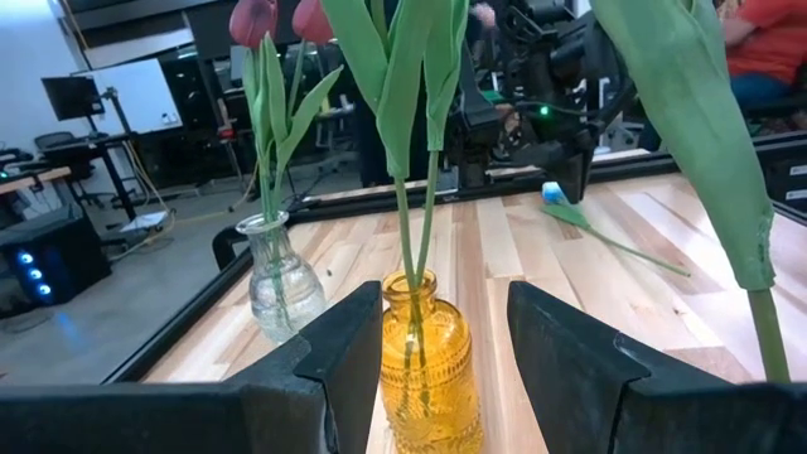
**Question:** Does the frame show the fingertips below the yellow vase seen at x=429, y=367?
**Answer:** No

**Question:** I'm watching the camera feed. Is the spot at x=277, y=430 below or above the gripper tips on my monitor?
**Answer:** Below

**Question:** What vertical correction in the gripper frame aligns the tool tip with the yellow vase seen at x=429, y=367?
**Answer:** 9.6 cm down

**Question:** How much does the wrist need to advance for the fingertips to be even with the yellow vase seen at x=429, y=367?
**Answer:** About 9.5 cm

